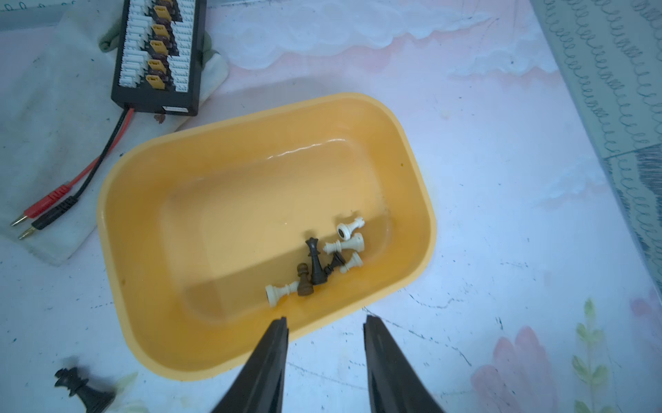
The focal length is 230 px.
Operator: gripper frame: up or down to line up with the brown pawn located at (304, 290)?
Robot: Down.
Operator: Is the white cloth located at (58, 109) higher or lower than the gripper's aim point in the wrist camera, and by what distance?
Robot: Up by 63 mm.
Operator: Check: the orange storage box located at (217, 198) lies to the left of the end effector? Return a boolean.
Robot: True
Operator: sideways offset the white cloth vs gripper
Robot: Left by 239 mm.
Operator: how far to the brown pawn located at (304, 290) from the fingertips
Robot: Roughly 128 mm.
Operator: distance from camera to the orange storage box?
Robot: Roughly 230 mm.
